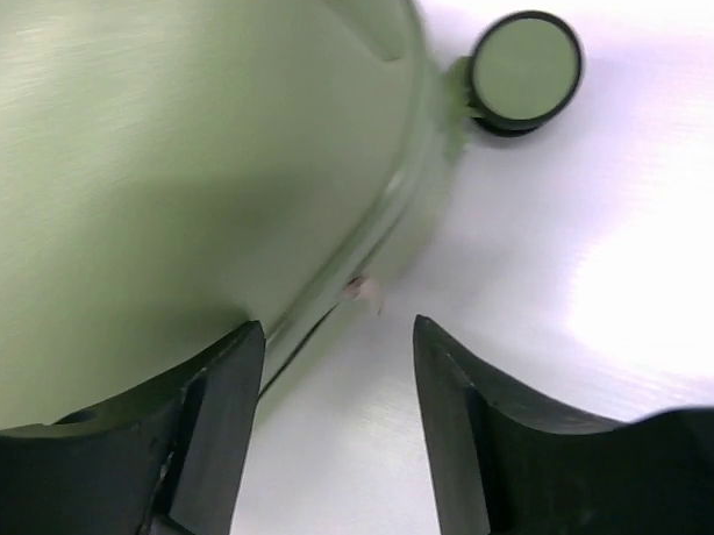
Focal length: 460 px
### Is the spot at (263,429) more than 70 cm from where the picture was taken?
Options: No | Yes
No

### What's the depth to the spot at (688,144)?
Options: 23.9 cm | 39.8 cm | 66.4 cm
23.9 cm

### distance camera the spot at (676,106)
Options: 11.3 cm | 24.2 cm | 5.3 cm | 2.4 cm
24.2 cm

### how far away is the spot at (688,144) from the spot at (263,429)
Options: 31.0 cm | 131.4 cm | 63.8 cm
31.0 cm

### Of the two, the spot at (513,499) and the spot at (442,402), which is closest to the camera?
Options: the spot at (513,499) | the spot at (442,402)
the spot at (513,499)

